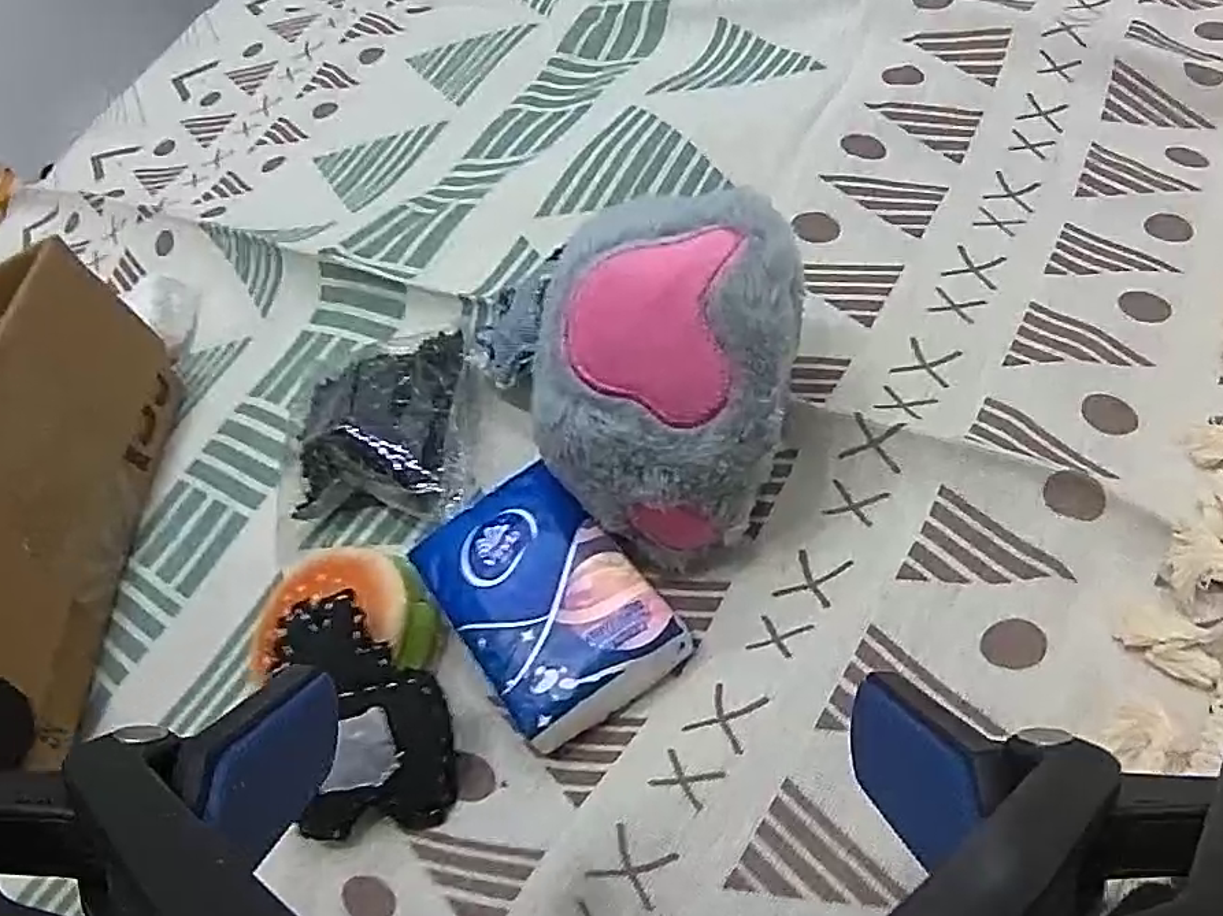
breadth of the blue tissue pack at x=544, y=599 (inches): 2.0
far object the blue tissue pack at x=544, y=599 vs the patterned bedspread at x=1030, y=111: patterned bedspread
